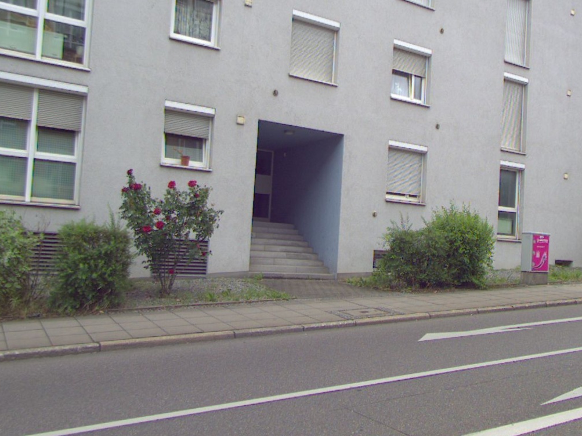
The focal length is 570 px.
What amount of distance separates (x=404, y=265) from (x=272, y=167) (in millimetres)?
6756

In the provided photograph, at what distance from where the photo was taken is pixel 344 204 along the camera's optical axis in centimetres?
1499

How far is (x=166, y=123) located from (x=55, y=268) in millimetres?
4524

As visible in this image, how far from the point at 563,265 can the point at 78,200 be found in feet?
48.6

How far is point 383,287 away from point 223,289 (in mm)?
3639

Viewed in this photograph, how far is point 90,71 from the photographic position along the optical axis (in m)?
11.9

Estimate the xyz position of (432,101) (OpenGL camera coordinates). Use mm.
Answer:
(4101, 3244, -16451)

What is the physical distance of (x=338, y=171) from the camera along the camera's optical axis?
1493cm

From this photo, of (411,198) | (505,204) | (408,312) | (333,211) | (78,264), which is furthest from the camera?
(505,204)

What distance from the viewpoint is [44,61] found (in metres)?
11.5

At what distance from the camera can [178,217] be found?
10.7 meters

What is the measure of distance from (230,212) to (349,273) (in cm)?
360

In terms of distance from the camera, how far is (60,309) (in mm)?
9197

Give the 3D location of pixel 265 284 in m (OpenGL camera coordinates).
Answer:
(-0.54, -1.37, -12.21)

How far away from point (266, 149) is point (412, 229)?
728 cm

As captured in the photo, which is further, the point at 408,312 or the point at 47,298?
the point at 408,312

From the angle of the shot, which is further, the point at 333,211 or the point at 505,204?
the point at 505,204

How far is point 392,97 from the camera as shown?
1580 cm

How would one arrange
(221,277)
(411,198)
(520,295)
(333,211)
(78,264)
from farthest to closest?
(411,198)
(333,211)
(221,277)
(520,295)
(78,264)

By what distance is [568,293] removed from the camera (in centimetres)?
1235

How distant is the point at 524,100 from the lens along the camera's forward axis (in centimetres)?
1846

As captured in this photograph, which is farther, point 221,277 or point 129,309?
point 221,277

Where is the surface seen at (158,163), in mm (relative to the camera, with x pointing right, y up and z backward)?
(-2887, 1138, -12594)
